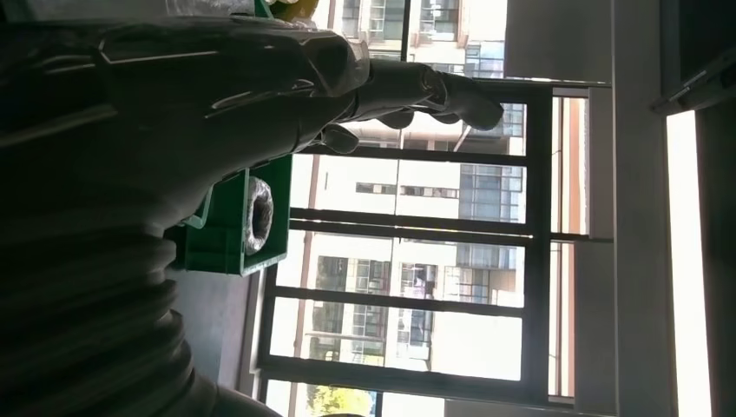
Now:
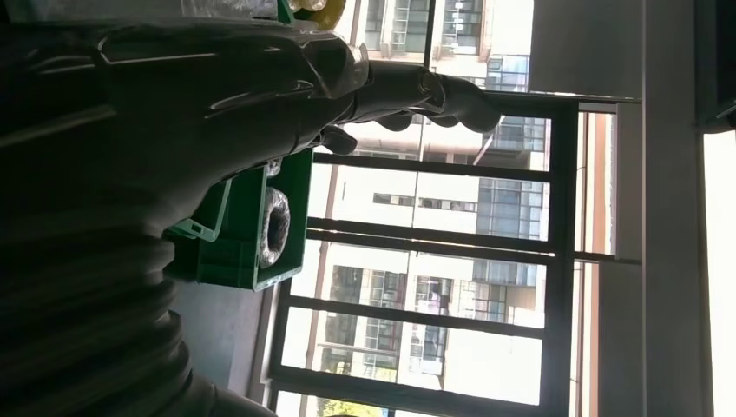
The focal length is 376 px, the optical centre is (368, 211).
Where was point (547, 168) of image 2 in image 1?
[524, 153]
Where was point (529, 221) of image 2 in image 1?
[509, 206]
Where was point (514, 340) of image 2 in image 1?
[497, 321]
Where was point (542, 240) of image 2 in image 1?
[521, 223]
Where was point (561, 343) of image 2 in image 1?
[541, 322]
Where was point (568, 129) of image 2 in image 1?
[544, 114]
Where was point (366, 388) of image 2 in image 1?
[355, 374]
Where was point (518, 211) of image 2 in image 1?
[499, 196]
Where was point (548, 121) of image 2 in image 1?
[524, 106]
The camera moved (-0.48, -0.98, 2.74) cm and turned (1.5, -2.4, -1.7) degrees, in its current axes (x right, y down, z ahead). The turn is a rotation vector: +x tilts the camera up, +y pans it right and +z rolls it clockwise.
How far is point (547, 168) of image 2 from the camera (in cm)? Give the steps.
Match in image 1: (524, 153)
Lens distortion: small
Corrected for the turn = (524, 153) rotated by (-1.5, 2.4, 1.7) degrees = (544, 167)
Shift in x = 544 - 547 = -3 px, too small to triangulate
Depth by eye ~ 225.7 cm
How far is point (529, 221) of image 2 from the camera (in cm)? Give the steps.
Match in image 1: (509, 206)
Lens distortion: small
Corrected for the turn = (509, 206) rotated by (-1.5, 2.4, 1.7) degrees = (527, 220)
Shift in x = 527 - 529 = -2 px, too small to triangulate
Depth by eye ~ 223.9 cm
